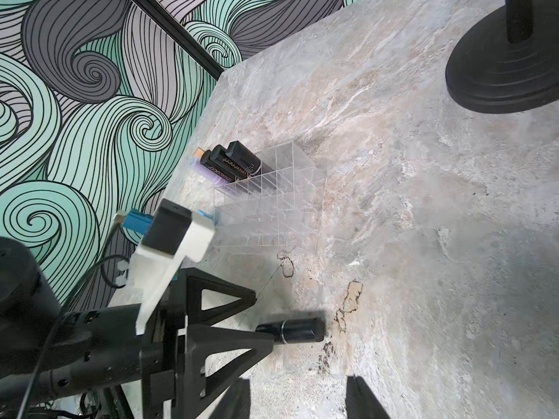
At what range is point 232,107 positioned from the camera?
0.512 m

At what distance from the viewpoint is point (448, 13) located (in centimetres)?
23.5

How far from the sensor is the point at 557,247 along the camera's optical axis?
0.141 metres

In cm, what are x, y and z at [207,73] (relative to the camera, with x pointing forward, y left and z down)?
(74.5, 21.5, -38.6)

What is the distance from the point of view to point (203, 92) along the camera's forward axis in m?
0.747

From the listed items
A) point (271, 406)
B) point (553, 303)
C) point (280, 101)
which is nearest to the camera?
point (553, 303)

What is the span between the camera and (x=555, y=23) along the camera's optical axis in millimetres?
169

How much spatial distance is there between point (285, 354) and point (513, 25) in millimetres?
331

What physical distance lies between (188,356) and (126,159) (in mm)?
591

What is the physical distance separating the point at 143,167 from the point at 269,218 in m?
0.503

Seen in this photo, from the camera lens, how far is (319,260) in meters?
0.250

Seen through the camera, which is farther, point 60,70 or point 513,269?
point 60,70

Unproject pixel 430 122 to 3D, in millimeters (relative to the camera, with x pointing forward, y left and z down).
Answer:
(214, -140, -75)

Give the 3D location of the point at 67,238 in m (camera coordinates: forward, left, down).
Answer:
(0.565, 0.466, 0.060)

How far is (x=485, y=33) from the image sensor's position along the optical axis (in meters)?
0.200

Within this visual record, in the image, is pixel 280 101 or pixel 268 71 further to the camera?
pixel 268 71

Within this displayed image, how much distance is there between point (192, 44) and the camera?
2.252ft

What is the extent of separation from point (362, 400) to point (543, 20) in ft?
0.923

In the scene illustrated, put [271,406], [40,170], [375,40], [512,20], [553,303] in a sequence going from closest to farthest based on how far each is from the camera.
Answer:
1. [553,303]
2. [512,20]
3. [271,406]
4. [375,40]
5. [40,170]

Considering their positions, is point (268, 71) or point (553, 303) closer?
point (553, 303)

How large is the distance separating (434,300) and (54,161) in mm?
708

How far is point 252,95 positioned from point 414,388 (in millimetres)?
467

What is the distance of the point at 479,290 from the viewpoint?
0.161 metres
